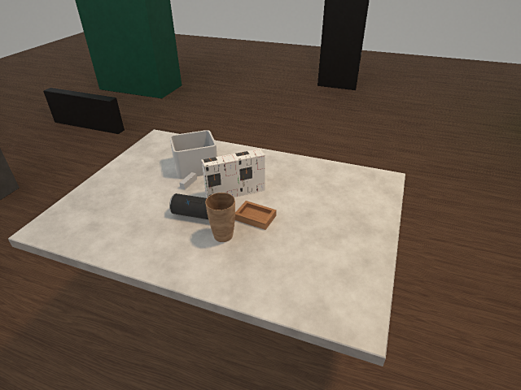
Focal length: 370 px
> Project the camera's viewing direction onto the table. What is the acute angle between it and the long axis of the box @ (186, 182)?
27 degrees
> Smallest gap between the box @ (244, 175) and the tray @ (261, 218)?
5.0 cm
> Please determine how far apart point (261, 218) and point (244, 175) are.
13.5 cm
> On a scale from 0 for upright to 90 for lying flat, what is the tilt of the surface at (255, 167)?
0 degrees
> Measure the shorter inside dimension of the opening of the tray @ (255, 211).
4.5 cm
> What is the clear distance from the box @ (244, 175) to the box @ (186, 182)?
6.8 cm
